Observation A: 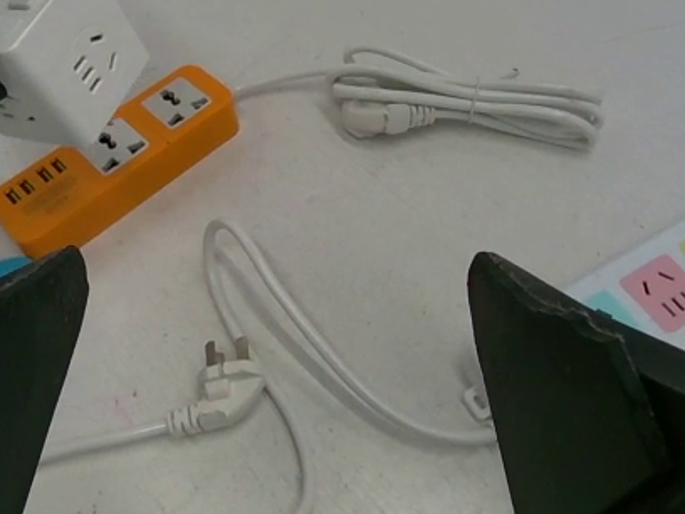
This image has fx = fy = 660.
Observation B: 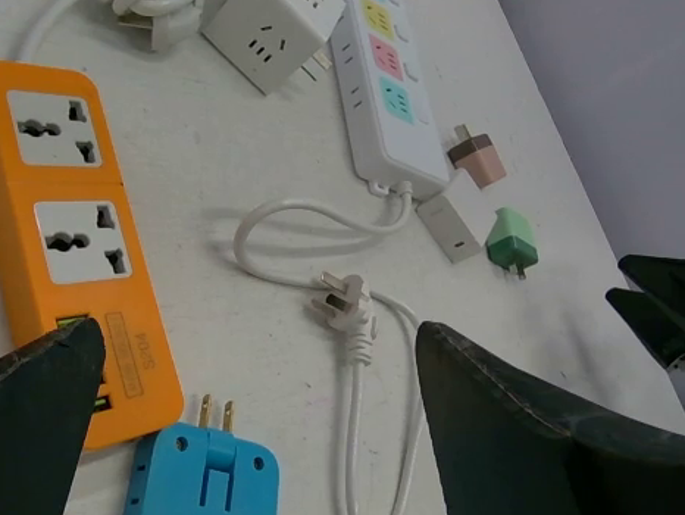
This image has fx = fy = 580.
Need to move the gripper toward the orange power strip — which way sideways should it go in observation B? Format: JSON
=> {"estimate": "left"}
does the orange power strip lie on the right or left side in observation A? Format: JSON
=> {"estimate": "left"}
